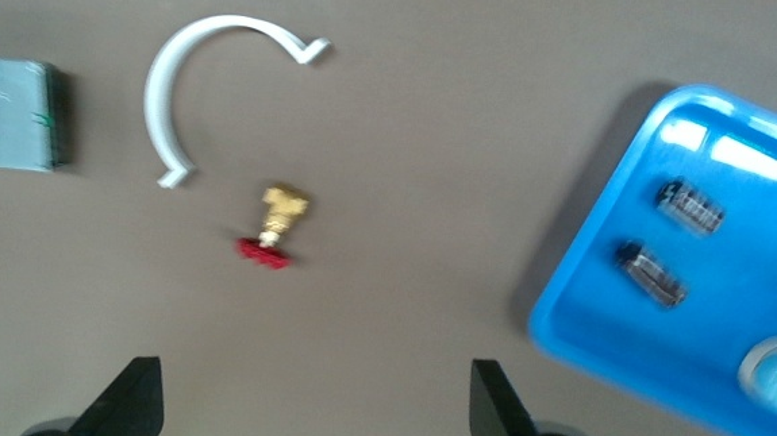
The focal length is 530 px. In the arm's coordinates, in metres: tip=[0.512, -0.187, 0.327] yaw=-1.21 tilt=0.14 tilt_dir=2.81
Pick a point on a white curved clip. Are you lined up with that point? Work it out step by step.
White curved clip: pixel (184, 42)
Spot straight below the gripper: (370, 186)
Gap right in the image ≈ -0.160 m
Gap up in the image ≈ 0.132 m
Image right, in the arm's axes = (cos(yaw), sin(yaw)) = (cos(-1.21), sin(-1.21)) = (0.353, -0.936)
Image up, in the arm's axes = (-sin(yaw), cos(yaw)) = (0.936, 0.353)
Move = gap right × image right + gap up × image up = -0.160 × (0.353, -0.936) + 0.132 × (0.936, 0.353) = (0.067, 0.196) m
New position = tip + move = (0.512, -0.187) + (0.067, 0.196) = (0.579, 0.009) m
Distance to move = √(0.067² + 0.196²) = 0.207 m
Lined up (within 0.02 m)? 0.207 ≥ 0.02, so no
